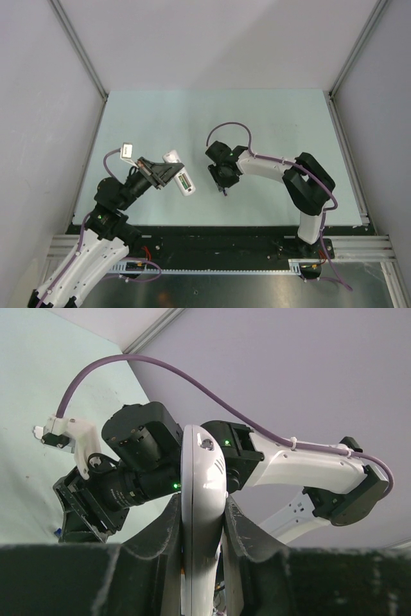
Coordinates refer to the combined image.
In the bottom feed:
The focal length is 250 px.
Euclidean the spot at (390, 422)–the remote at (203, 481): 81.8 cm
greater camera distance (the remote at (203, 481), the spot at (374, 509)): The spot at (374, 509)
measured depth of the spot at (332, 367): 75.0 cm
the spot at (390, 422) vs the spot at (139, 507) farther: The spot at (390, 422)
